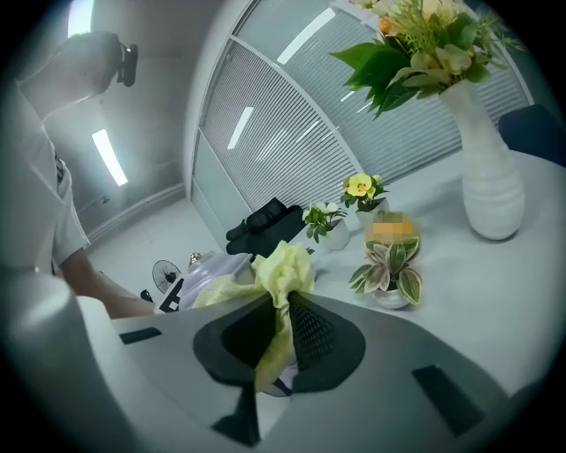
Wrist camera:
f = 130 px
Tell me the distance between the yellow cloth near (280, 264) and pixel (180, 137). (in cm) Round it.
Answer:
300
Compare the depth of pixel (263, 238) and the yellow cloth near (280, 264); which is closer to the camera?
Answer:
yellow cloth near (280, 264)
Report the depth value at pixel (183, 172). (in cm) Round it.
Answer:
246
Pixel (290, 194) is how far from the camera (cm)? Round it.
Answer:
102
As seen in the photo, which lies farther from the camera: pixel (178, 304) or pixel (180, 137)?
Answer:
pixel (180, 137)
